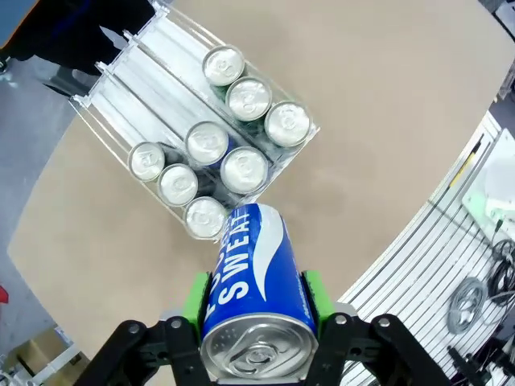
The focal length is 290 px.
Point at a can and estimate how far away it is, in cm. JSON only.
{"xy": [260, 329], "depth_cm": 10.1}
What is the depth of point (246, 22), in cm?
44.6
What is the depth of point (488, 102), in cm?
42.0
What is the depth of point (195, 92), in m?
0.458
